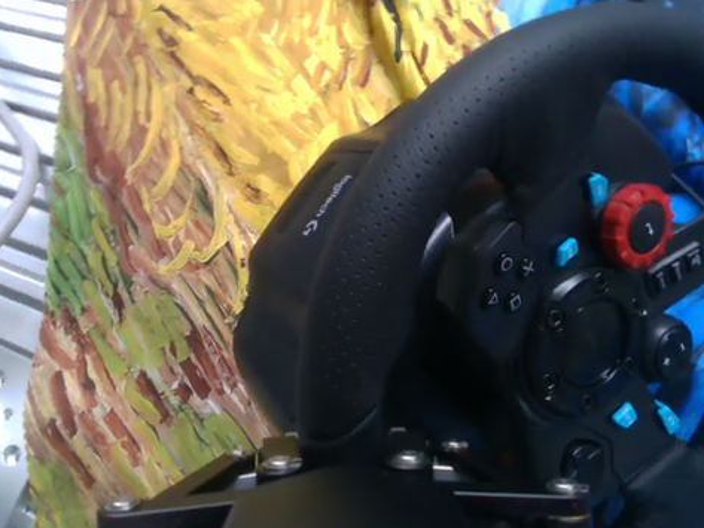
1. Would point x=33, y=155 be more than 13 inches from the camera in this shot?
Yes
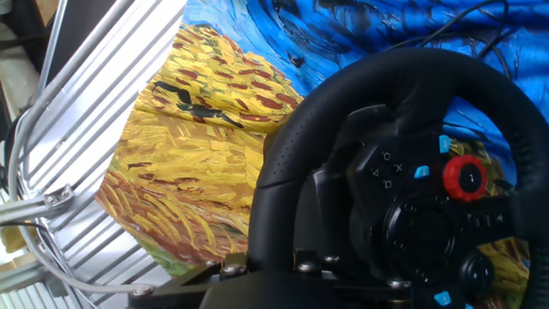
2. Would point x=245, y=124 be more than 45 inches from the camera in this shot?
No
